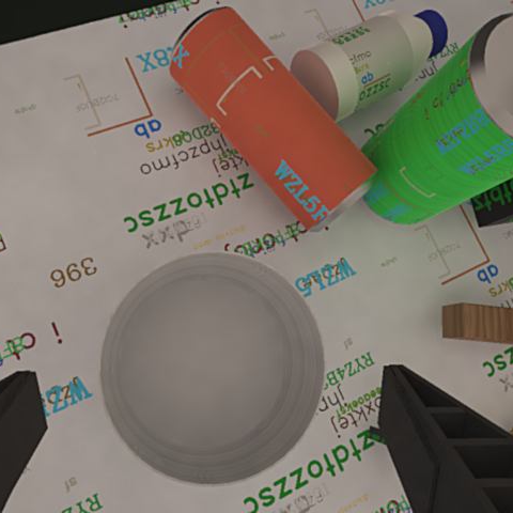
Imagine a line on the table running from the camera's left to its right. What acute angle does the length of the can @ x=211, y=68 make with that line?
About 48 degrees.
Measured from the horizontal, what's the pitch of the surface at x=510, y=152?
About 90 degrees.
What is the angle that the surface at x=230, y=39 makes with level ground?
About 0 degrees.
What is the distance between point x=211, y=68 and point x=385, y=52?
About 10.7 cm.
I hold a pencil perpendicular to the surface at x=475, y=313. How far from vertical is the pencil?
About 0 degrees.
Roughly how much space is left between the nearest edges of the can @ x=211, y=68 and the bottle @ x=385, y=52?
About 0.7 cm.
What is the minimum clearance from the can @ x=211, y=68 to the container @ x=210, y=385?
About 4.2 cm.
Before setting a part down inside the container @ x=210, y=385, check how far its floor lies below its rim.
About 5.0 cm.
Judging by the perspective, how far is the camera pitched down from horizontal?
About 73 degrees.
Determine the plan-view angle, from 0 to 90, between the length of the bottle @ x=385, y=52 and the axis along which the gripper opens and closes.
About 31 degrees.
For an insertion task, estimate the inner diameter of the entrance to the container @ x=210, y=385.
About 10.4 cm.
